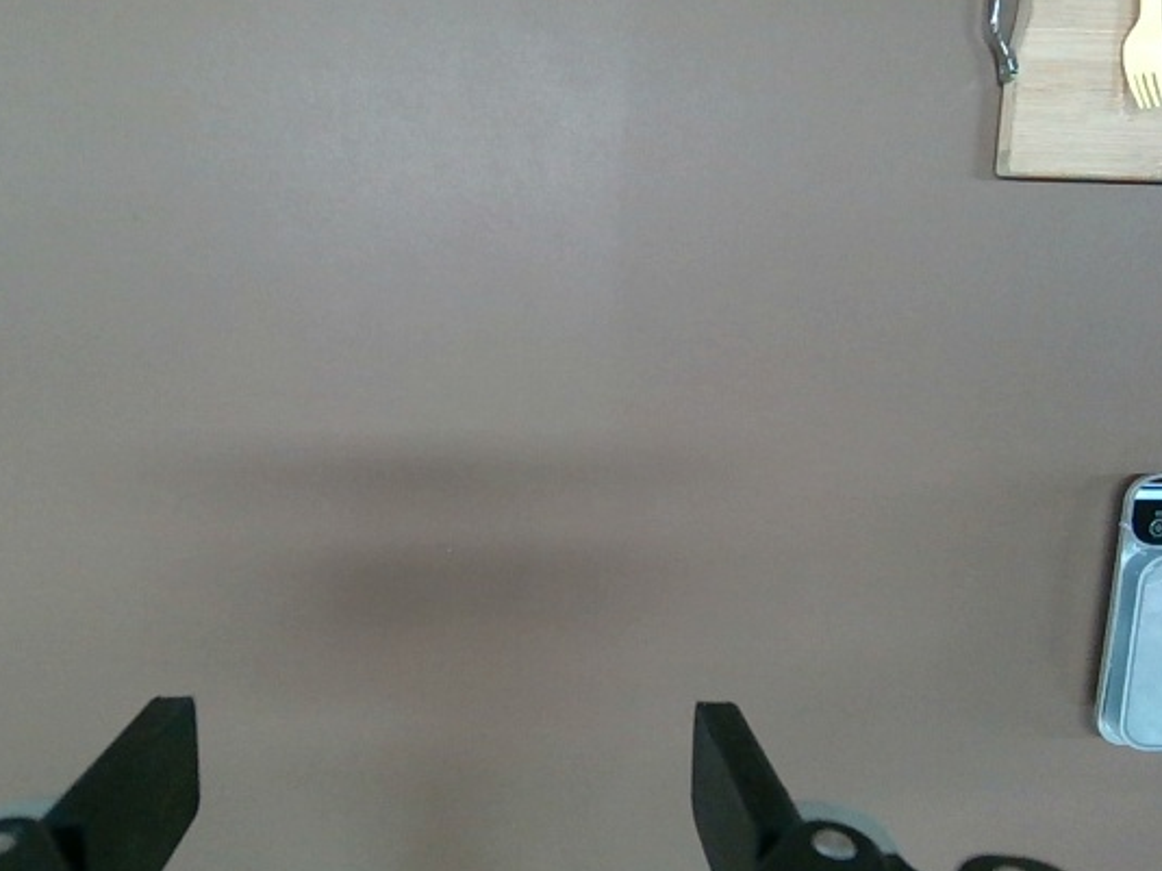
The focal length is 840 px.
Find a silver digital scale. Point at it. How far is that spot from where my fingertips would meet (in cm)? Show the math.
Where the fingertips would meet: pixel (449, 721), depth ~ 16.4 cm
Silver digital scale: pixel (1143, 680), depth ~ 58.9 cm
Ahead = object depth - fingertip depth = 58.9 - 16.4 = 42.5 cm
Right of the fingertips ~ 46.3 cm
Down from the fingertips ~ 13.4 cm
Total distance = sqrt(ahead**2 + right**2 + down**2) = sqrt(42.5**2 + 46.3**2 + 13.4**2) = 64.3 cm
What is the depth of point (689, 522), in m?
0.59
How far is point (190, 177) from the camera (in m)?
0.55
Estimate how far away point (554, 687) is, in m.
0.61
